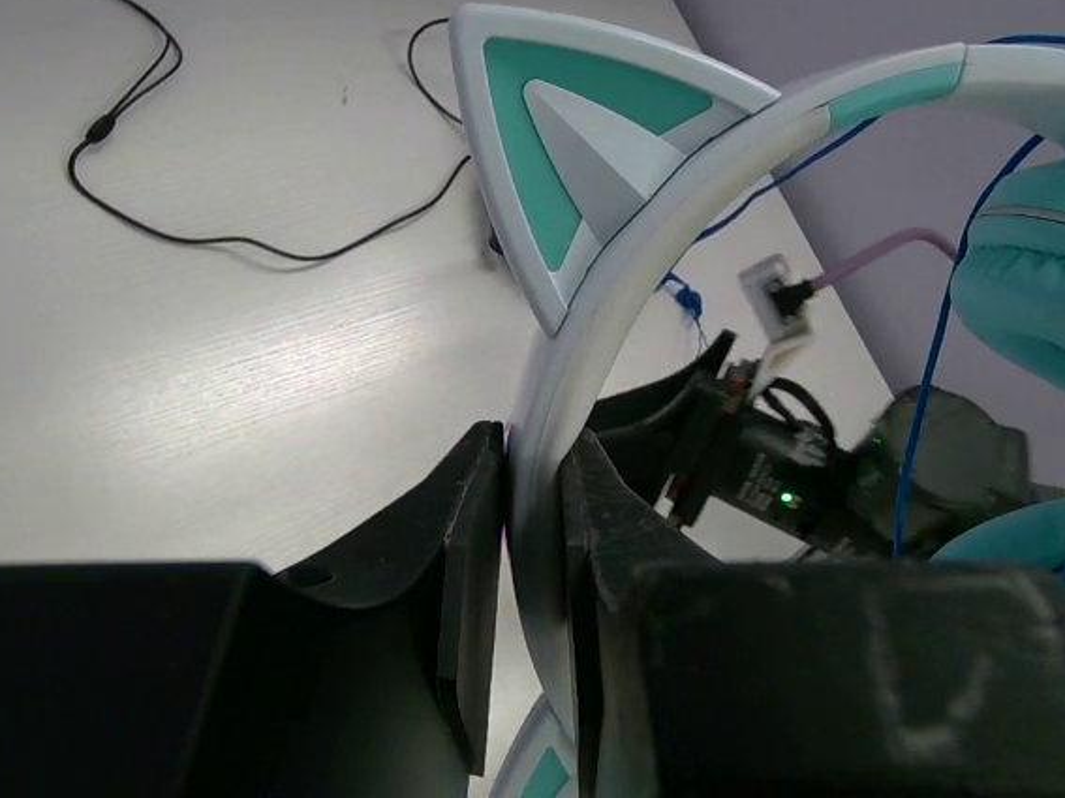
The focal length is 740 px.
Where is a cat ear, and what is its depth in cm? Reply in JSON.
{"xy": [585, 122], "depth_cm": 11.3}
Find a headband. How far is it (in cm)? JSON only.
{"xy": [603, 301], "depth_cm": 11.7}
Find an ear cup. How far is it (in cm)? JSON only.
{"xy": [1064, 301], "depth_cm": 13.0}
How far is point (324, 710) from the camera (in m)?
0.048
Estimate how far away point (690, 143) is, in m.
0.116
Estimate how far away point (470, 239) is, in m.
0.598
